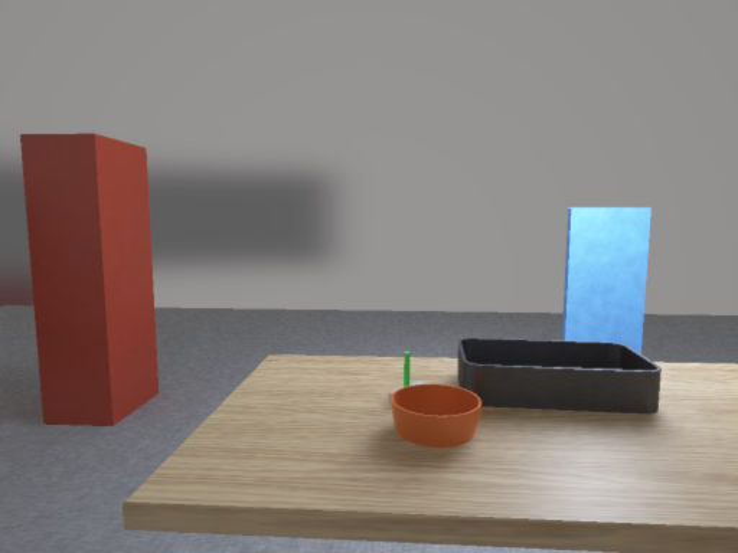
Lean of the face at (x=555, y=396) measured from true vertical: 0°
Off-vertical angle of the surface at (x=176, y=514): 1°
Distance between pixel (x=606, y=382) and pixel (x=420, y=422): 30.2 cm
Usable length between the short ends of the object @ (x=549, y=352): 27.7 cm
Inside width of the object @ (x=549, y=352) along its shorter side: 16.1 cm
